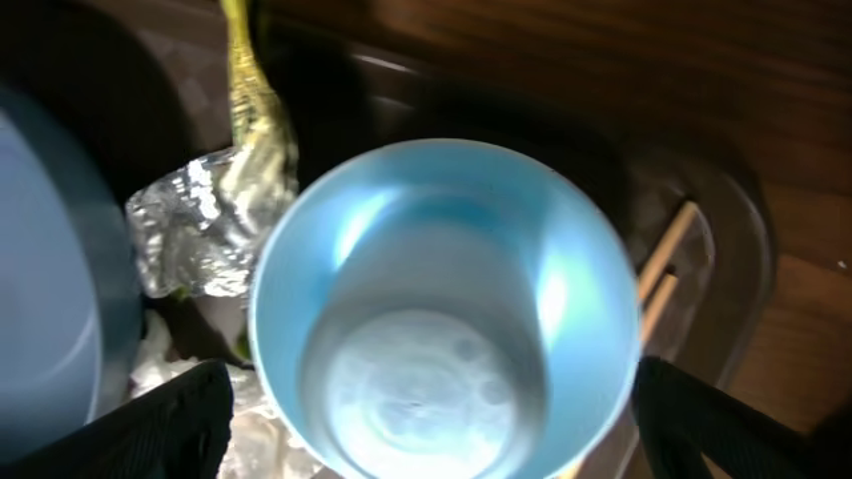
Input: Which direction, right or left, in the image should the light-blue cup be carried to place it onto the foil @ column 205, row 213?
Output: left
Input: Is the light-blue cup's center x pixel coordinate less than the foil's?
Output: no
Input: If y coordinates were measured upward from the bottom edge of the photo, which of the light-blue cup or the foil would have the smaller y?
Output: the light-blue cup
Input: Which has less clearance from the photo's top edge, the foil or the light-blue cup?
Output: the foil
